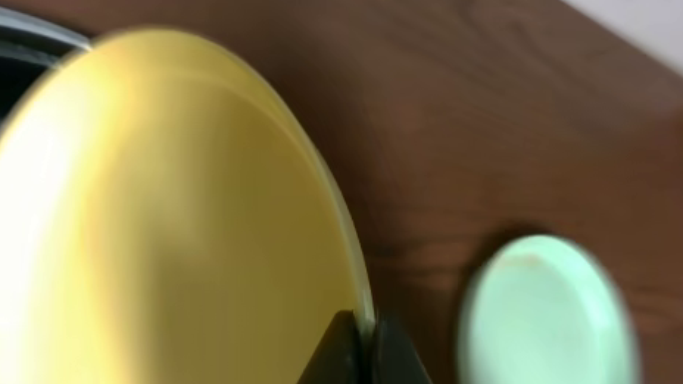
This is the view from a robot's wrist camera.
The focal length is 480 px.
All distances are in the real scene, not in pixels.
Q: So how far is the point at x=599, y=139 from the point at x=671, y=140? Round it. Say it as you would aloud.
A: fifteen centimetres
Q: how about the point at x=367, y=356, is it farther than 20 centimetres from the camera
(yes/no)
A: no
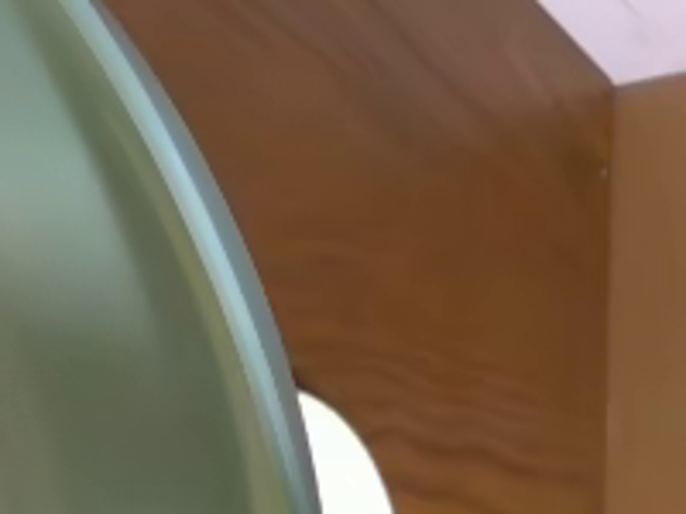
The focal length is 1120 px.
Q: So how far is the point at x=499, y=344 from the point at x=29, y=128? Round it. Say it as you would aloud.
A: fifty-six centimetres
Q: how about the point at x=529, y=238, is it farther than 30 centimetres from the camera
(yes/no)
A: yes
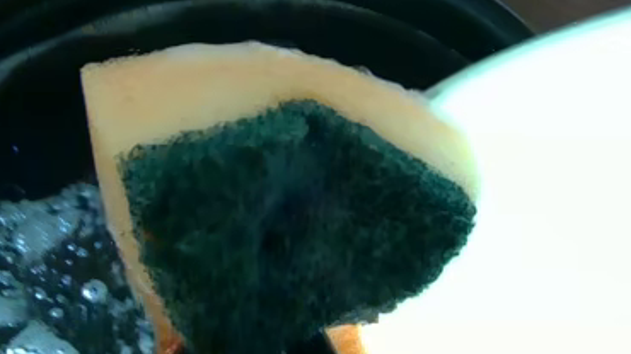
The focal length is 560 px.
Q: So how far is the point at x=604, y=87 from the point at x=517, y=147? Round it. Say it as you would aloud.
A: two centimetres
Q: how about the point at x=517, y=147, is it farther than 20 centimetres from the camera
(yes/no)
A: no
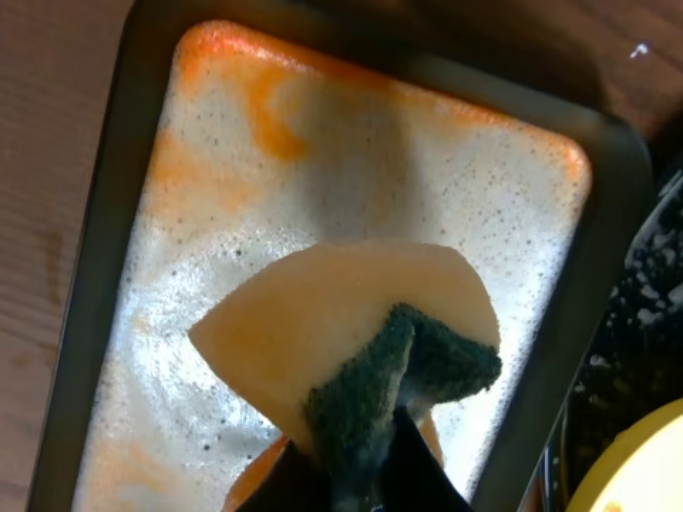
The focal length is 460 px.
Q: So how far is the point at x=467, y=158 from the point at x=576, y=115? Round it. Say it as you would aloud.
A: five centimetres
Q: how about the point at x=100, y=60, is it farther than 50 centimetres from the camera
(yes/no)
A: no
